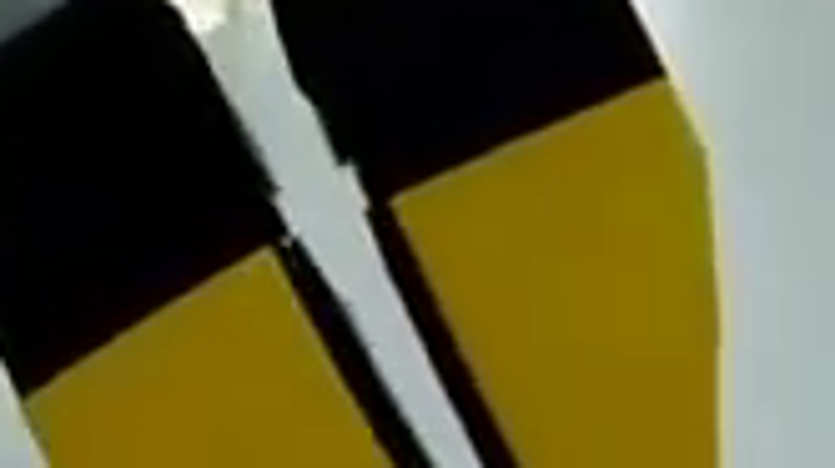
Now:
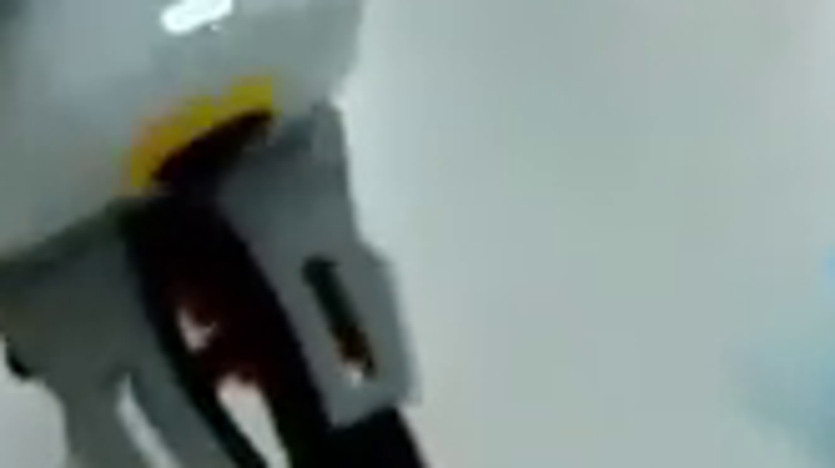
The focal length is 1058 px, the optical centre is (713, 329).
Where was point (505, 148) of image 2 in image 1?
hidden
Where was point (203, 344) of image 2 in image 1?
hidden
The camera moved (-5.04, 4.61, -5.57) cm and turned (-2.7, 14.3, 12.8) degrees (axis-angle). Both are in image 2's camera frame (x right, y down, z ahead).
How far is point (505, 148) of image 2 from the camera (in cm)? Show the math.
Match in image 1: hidden, so can't triangulate
Depth ≈ 47.6 cm
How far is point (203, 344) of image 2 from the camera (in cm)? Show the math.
Match in image 1: hidden, so can't triangulate
Depth ≈ 21.4 cm
